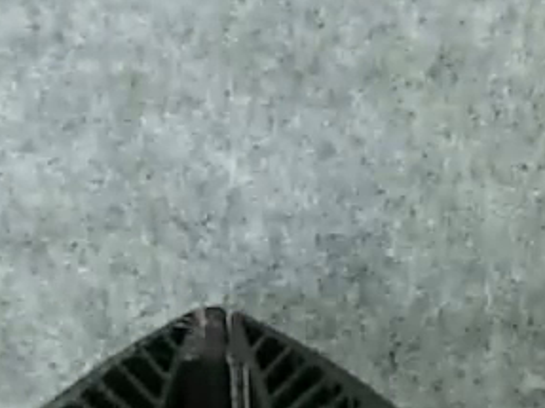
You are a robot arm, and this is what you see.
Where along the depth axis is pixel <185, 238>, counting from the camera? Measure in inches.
5.4 inches
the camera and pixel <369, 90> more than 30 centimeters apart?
no
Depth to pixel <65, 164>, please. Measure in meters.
0.138 meters
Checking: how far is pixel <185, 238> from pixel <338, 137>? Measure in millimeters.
29 millimeters
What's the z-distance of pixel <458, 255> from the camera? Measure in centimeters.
13.3 centimeters
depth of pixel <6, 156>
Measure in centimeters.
13.9 centimeters
